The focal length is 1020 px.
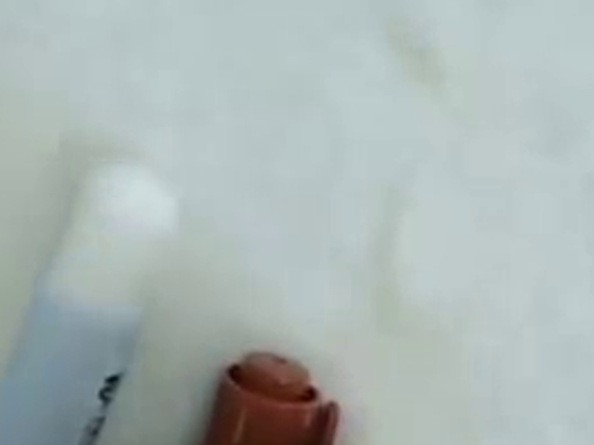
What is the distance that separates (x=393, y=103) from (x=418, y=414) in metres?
0.041

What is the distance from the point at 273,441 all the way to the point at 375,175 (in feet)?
0.120

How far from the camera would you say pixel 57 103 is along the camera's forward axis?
0.419 feet

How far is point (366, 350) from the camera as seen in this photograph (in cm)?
13.2

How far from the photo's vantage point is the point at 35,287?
0.430 feet

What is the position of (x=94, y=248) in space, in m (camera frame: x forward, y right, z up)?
(0.128, -0.025, -0.003)

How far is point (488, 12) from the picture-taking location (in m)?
0.124

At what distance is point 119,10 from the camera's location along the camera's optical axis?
12.6cm

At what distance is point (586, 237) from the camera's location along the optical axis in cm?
12.7

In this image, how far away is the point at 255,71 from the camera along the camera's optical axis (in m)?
0.126

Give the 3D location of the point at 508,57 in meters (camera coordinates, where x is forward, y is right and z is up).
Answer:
(0.124, 0.025, 0.019)

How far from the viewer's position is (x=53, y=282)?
129 millimetres

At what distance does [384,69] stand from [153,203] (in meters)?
0.032

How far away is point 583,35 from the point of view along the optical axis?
4.85 inches

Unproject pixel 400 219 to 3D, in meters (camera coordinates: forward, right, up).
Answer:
(0.128, 0.013, 0.000)

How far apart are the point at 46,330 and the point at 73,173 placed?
2.0 cm

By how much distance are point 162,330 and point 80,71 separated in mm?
34

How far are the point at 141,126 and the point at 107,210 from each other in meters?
0.011
